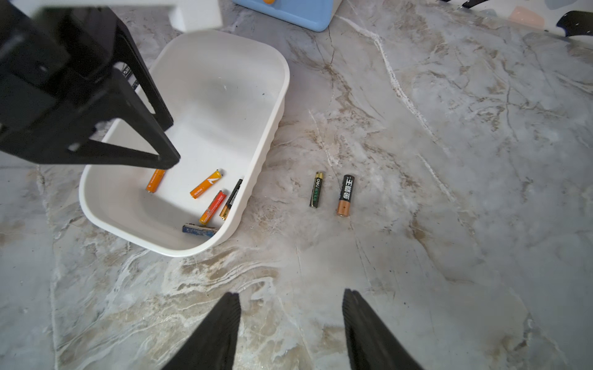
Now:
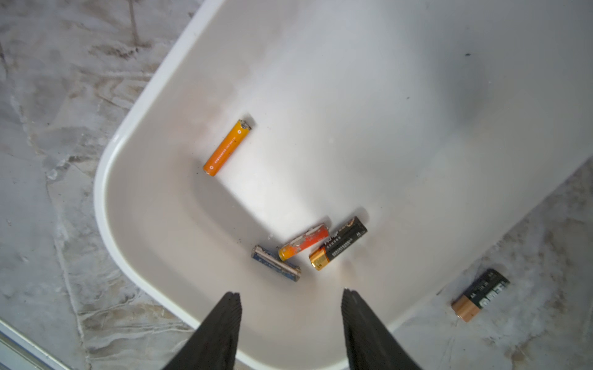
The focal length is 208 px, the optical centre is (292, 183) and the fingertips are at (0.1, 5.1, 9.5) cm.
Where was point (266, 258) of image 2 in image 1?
[192, 226]
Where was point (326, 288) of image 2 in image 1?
[230, 225]
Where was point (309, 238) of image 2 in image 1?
[214, 202]
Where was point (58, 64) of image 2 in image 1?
[71, 175]
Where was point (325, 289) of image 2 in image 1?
[229, 226]
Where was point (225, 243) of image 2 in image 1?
[165, 230]
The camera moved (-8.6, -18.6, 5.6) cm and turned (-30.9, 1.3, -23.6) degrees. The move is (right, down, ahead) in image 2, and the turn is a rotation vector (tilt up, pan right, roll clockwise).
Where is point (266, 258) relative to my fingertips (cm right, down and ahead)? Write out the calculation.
In image 1: (192, 226)
Lens distortion: small
With the camera's turn undone = (192, 226) rotated by (30.9, -1.3, 23.6) degrees = (191, 62)
Disparity in y = 62 - 258 = -196 px
Pixels from centre = 62 - 183 = -121 px
Depth = (focal length * move down - pixels from centre * move ahead) / disparity = (208 * (-18.6) - (-121) * 5.6) / (-196) = (-3868.8 - (-677.6)) / (-196) = -3191.2 / (-196) = 16.3 cm
Right of the camera ~ -2.0 cm
Down from the camera ~ 5.4 cm
From the fingertips = (right, down, depth) - fingertips = (-2.0, 5.4, 16.3) - (0.1, 5.1, 9.5) = (-2.1, 0.3, 6.8) cm
Would closing now pinch that exact spot? no
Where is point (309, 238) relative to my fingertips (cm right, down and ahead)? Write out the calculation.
In image 1: (214, 202)
Lens distortion: small
With the camera's turn undone = (214, 202) rotated by (30.9, -1.3, 23.6) degrees = (221, 44)
Disparity in y = 44 - 238 = -194 px
Pixels from centre = 44 - 183 = -139 px
Depth = (focal length * move down - pixels from centre * move ahead) / disparity = (208 * (-18.6) - (-139) * 5.6) / (-194) = (-3868.8 - (-778.4)) / (-194) = -3090.4 / (-194) = 15.9 cm
Right of the camera ~ 1.3 cm
Down from the camera ~ 3.9 cm
From the fingertips = (right, down, depth) - fingertips = (1.3, 3.9, 15.9) - (0.1, 5.1, 9.5) = (1.2, -1.2, 6.4) cm
Would closing now pinch that exact spot? no
